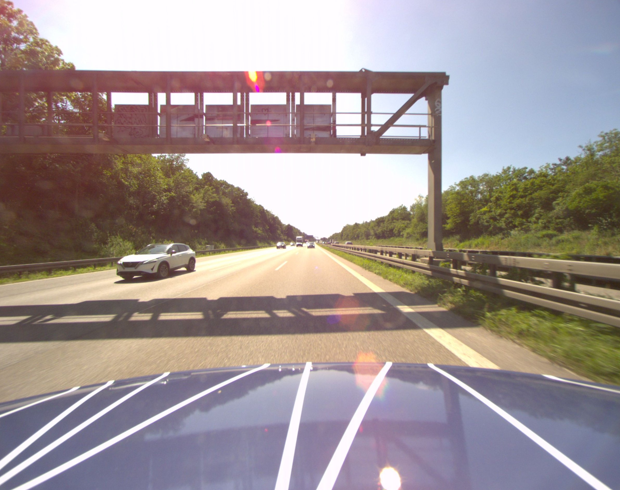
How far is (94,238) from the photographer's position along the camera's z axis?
71.8 ft

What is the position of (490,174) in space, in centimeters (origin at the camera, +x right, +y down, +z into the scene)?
(3186, -1238, 4205)

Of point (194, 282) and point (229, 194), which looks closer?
point (194, 282)

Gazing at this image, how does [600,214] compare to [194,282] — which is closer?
[194,282]

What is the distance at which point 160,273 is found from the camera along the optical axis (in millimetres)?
10752

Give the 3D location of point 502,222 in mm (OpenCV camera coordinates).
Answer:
(30204, -3568, 37465)

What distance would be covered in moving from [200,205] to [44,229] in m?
24.7

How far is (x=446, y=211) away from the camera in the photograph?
50775mm

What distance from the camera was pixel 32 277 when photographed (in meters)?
14.0

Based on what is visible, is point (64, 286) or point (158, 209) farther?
point (158, 209)

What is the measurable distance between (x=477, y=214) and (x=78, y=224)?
55.1 metres

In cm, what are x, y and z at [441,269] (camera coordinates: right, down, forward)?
(463, 88, 837)

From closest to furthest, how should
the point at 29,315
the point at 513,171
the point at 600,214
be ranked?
1. the point at 29,315
2. the point at 600,214
3. the point at 513,171

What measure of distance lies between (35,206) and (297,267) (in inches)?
957

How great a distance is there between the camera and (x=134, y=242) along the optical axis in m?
26.0

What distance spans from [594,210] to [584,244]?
7.87 m

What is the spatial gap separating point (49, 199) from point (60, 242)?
444 inches

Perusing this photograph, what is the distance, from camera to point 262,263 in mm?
18522

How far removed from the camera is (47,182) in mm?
20602

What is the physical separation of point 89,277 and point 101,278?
1248 mm

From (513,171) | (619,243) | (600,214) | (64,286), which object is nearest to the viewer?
(64,286)

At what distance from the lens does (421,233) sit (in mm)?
63188

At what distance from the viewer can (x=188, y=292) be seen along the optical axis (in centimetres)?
825
